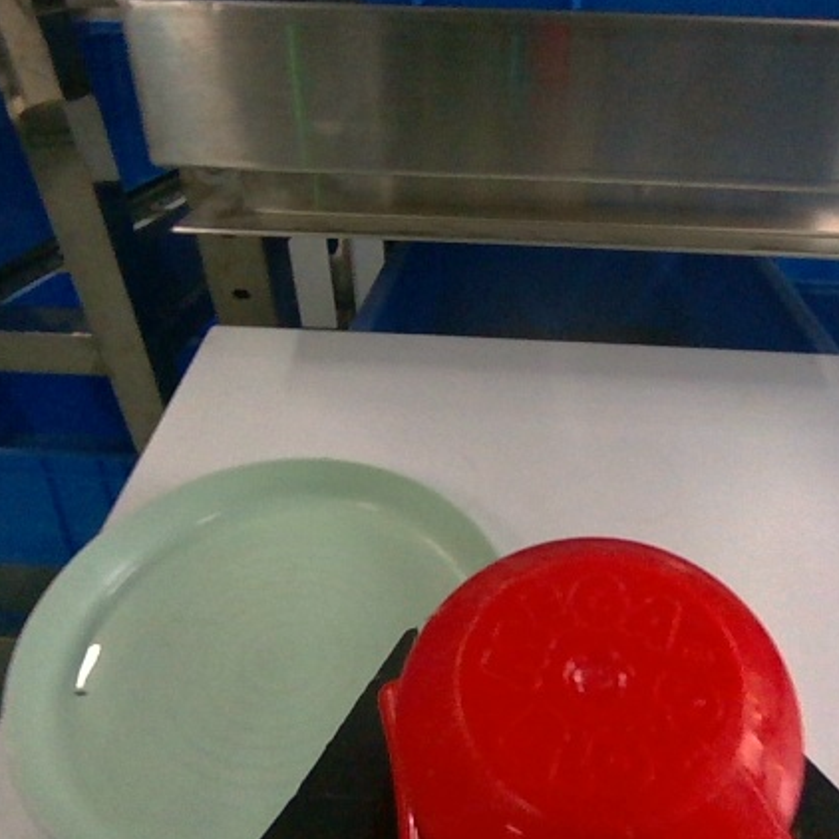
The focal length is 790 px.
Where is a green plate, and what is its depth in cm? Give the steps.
Pixel: (219, 643)
Edges: (50, 837), (363, 463)
Span in pixels = √((363 − 50)² + (837 − 463)²) = 488 px
Real span ≈ 17.6 cm
Distance = focal length × real span / span in pixels = 790 × 17.6 / 488 = 28.5 cm
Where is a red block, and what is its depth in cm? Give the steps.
Pixel: (597, 748)
Edges: (386, 738), (802, 738)
Span in pixels = 802 − 386 = 416 px
Real span ≈ 3.2 cm
Distance = focal length × real span / span in pixels = 790 × 3.2 / 416 = 6.1 cm
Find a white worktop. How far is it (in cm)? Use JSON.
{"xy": [726, 452], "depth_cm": 39.3}
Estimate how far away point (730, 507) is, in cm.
36.5
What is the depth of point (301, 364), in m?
0.435
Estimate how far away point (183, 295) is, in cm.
61.9
